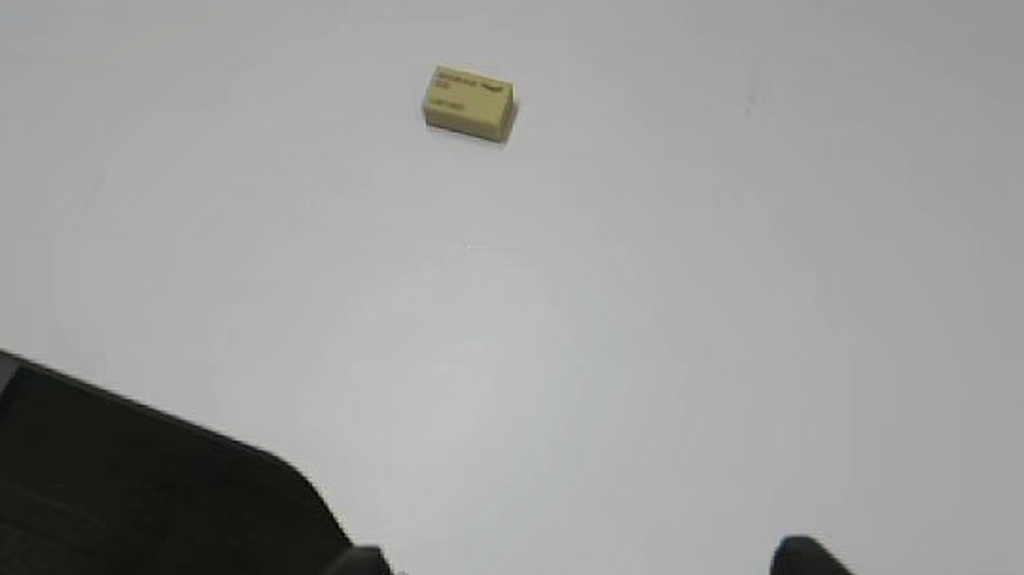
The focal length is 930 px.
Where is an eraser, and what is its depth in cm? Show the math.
Pixel: (466, 103)
Edge pixels: (426, 93), (510, 114)
Apparent span = sqrt((510 - 426)^2 + (114 - 93)^2) = 87 px
True span: about 3.4 cm
Depth = focal length * true span / apparent span = 930 * 3.4 / 87 = 36.3 cm
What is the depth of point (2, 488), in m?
0.983
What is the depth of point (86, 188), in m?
0.359
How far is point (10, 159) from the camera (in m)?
0.363
